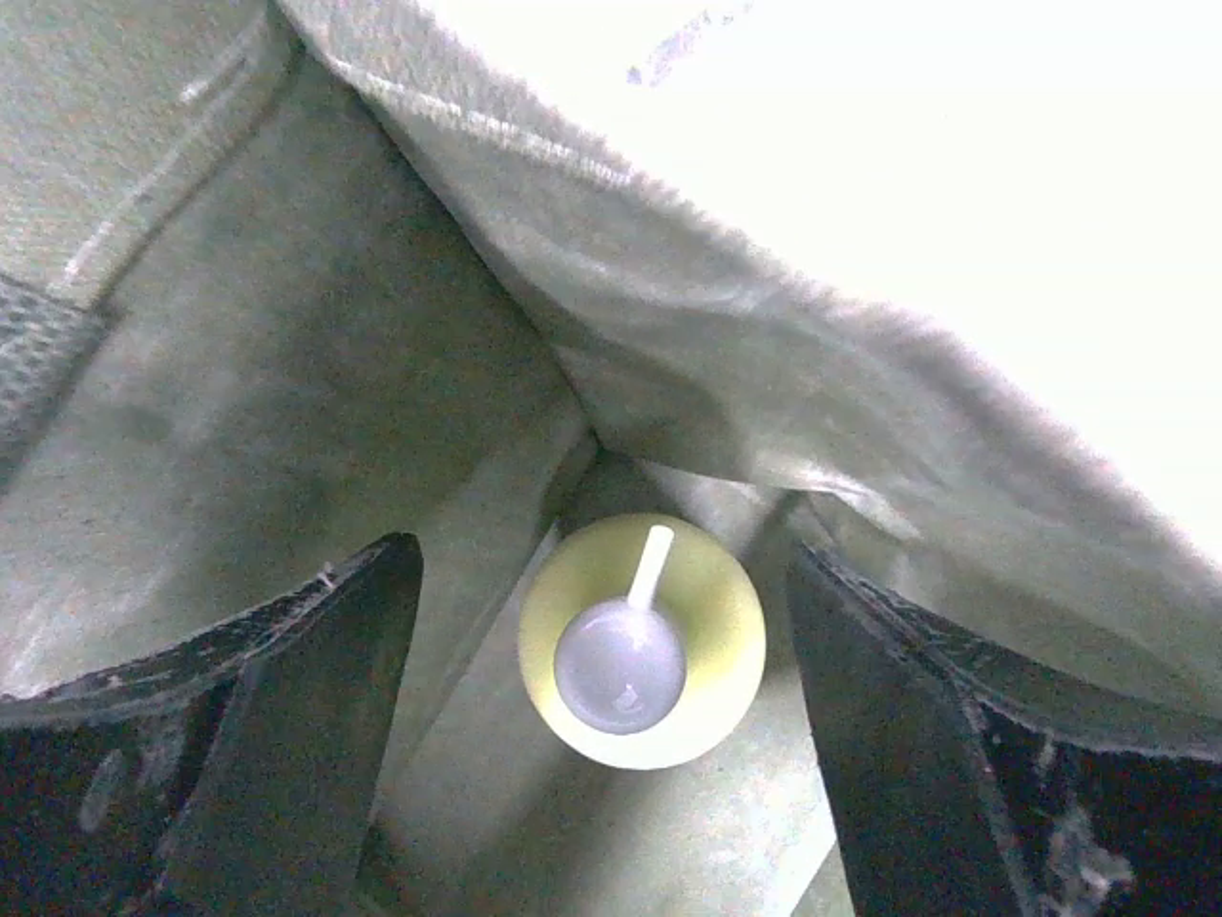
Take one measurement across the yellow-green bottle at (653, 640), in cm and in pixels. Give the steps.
Actual size ≈ 7.3 cm
Opposite edges: (520, 640), (764, 640)
Apparent size = 764 - 520 = 244 px
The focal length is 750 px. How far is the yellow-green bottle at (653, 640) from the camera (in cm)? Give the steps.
Depth = focal length × actual size / apparent size = 750 × 7.3 / 244 = 22.4 cm
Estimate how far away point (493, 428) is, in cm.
20.2
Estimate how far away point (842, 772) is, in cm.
11.6
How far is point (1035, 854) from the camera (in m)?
0.066
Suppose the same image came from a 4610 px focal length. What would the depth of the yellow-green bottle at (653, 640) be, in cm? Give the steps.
Depth = focal length × actual size / apparent size = 4610 × 7.3 / 244 = 137.9 cm
